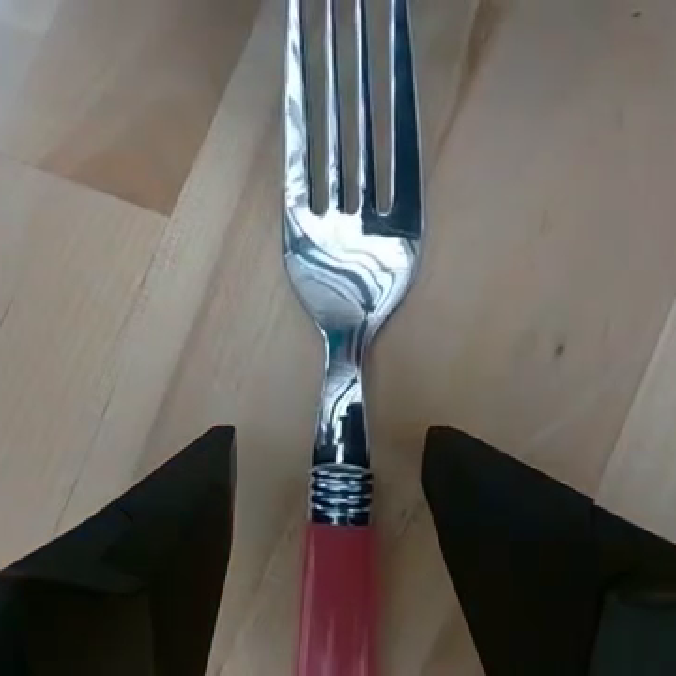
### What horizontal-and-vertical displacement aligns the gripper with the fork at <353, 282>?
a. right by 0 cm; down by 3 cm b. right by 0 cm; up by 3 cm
b

